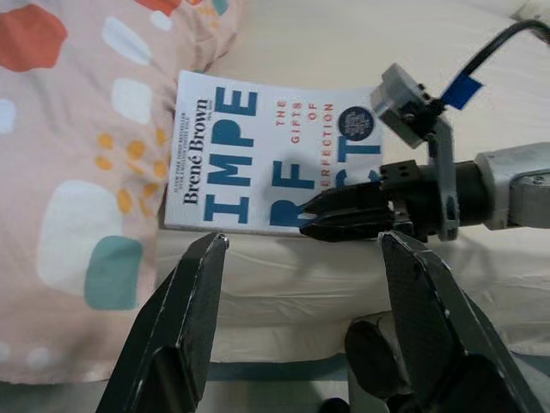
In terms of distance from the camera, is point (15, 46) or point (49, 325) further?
point (15, 46)

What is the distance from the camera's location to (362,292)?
33.9cm

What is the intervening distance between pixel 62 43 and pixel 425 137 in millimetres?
273

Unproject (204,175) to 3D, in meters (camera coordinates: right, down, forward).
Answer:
(-0.068, -0.027, 0.322)

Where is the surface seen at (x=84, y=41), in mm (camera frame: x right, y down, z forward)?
(-149, -126, 269)

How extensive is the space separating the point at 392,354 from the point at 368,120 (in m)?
0.250

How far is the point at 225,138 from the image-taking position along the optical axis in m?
0.335

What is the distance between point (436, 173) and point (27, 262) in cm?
26.6

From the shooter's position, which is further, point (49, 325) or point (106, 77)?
point (106, 77)

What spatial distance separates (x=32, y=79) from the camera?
0.763ft

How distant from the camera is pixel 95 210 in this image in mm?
220

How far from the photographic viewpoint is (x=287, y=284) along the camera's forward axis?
1.054ft

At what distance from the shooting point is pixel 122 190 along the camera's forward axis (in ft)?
0.781

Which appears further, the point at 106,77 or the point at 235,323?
the point at 235,323

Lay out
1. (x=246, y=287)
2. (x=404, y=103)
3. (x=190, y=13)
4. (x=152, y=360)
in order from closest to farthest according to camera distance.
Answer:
(x=152, y=360) → (x=404, y=103) → (x=246, y=287) → (x=190, y=13)

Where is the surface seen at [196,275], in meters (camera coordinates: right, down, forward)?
(-0.019, 0.016, 0.081)

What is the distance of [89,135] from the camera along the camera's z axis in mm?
236

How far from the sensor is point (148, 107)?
28.0 cm

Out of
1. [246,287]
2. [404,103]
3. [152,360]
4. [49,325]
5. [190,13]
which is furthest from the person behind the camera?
[190,13]

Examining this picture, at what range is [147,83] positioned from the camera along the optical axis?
0.289 m

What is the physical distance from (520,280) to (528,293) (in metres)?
0.033

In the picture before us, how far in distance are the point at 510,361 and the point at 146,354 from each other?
6.6cm

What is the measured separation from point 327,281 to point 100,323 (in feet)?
0.624
